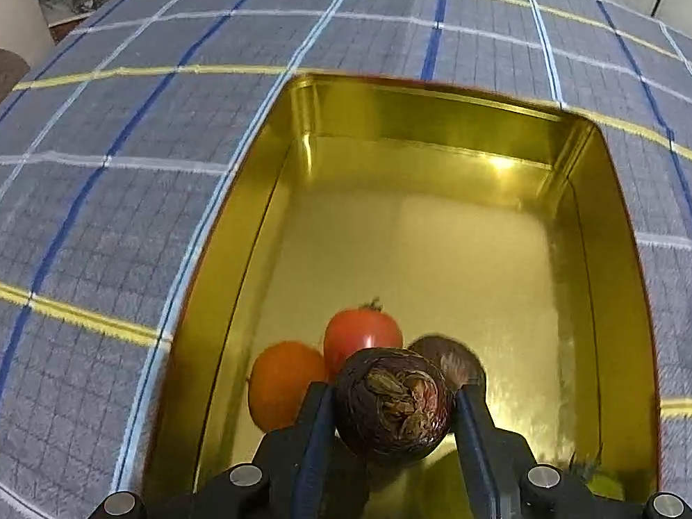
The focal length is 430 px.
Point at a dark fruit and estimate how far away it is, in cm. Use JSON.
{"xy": [392, 401], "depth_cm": 10.8}
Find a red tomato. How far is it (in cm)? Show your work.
Location: (353, 328)
Opposite edges: (323, 348), (393, 320)
Apparent size = √((393 - 323)² + (348 - 320)²) = 75 px
Physical size ≈ 2.9 cm
Distance from the camera = focal length · physical size / apparent size = 430 · 2.9 / 75 = 16.6 cm
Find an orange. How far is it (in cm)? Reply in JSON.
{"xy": [280, 379], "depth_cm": 14.1}
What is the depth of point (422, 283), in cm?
20.5
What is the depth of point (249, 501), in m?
0.069
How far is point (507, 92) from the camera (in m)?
0.289
